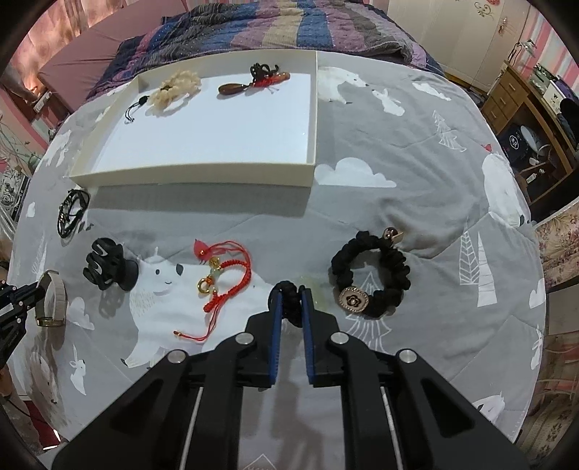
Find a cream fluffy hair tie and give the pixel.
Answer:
(175,88)

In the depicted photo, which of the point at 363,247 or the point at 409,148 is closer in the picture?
the point at 363,247

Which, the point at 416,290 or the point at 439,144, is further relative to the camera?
the point at 439,144

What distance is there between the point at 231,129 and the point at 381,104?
197mm

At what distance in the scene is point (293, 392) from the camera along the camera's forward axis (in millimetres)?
145

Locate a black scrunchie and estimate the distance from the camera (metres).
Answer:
[370,274], 0.174 metres

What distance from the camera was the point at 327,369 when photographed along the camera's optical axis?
0.204 feet

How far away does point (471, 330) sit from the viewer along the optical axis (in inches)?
5.95

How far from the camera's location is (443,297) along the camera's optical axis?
0.17 meters

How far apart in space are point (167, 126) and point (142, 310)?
0.23 metres

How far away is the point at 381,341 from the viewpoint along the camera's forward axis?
156 mm

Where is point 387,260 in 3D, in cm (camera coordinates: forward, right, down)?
(16.9, 7.8, 1.8)

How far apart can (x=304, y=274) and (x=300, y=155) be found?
4.66 inches

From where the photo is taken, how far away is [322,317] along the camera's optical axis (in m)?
0.09

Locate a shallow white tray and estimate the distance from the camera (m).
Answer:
[203,175], 0.191 m

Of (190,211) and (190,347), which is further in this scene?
(190,211)

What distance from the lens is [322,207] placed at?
19.5 centimetres

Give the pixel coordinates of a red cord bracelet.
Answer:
[222, 274]

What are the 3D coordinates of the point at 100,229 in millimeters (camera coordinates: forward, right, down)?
(192, -226, -9)

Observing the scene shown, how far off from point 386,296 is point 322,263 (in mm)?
58

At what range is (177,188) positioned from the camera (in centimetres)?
20.4
